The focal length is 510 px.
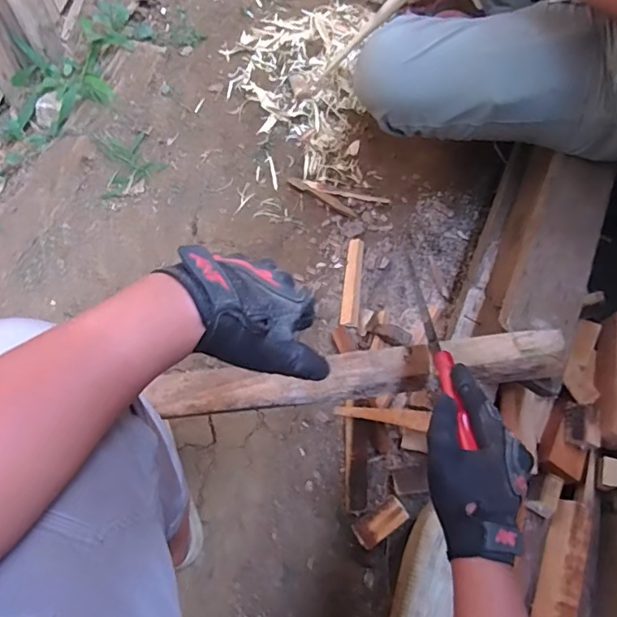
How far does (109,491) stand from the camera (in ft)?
1.24

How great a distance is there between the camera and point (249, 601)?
2.511 feet

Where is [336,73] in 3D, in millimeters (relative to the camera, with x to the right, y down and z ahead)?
(59, -499, 1074)

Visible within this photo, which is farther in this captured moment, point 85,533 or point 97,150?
point 97,150

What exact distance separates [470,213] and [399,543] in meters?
0.63

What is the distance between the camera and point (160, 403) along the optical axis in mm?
708

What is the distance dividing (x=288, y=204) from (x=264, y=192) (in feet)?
0.19

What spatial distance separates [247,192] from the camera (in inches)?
41.13

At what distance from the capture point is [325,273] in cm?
97.2

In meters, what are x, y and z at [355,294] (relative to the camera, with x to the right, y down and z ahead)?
(0.087, -0.026, 0.941)

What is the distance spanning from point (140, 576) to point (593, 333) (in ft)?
2.67

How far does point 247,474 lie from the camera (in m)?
0.84

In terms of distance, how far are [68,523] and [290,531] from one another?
1.724 feet

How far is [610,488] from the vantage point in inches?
29.71

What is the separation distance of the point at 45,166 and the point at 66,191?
69 mm

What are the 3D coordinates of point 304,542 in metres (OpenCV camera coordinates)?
(-0.006, 0.369, 0.797)

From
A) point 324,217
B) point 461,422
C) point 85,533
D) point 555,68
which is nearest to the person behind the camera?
point 85,533

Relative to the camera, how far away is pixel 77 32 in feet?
3.87

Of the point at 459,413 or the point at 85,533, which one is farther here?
the point at 459,413

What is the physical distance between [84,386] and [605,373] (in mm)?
818

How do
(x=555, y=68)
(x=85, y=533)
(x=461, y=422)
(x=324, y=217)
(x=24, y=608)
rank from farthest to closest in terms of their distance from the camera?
1. (x=324, y=217)
2. (x=555, y=68)
3. (x=461, y=422)
4. (x=85, y=533)
5. (x=24, y=608)

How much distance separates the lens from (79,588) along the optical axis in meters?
0.34

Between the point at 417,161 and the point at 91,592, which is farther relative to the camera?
the point at 417,161
